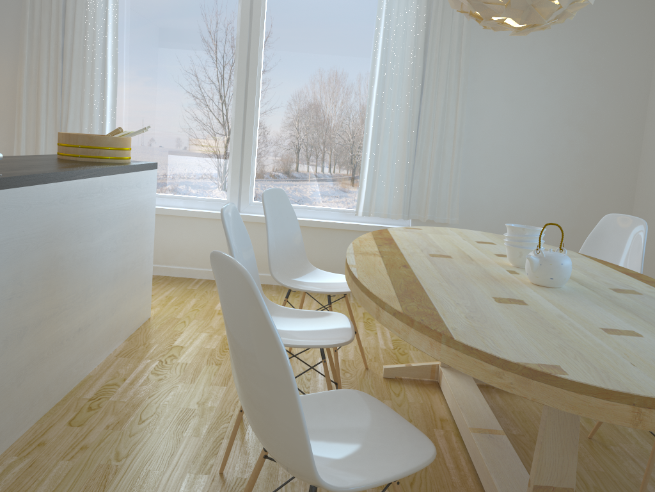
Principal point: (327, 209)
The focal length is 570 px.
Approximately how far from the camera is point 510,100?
431 cm

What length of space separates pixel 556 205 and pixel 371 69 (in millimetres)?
1781

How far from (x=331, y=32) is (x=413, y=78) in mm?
736

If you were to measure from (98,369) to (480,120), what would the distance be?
314cm

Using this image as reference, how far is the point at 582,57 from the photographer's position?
4.27 metres

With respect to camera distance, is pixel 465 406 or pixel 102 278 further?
pixel 102 278

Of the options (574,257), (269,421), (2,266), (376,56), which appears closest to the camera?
(269,421)

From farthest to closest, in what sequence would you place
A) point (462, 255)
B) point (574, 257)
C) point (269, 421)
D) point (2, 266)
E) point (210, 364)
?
point (210, 364)
point (574, 257)
point (462, 255)
point (2, 266)
point (269, 421)

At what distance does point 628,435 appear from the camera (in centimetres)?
244

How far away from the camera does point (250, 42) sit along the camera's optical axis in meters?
4.41

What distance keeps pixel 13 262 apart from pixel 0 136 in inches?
118

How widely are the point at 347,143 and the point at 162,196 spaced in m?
1.53

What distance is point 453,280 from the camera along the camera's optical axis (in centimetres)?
187

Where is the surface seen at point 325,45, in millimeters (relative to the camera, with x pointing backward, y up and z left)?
(-4377, 1274, 17)

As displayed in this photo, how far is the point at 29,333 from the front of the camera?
205 cm

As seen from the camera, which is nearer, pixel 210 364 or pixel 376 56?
pixel 210 364

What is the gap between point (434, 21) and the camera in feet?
13.7

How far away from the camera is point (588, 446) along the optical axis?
232 cm

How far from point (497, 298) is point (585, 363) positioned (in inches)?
19.6

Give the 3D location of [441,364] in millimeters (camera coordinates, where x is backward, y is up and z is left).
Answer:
(-2795, -762, -564)

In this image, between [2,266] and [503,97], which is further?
[503,97]

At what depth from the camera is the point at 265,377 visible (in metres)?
1.09

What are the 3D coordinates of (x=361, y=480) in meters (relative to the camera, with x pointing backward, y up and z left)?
(-1.14, -0.55, -0.07)
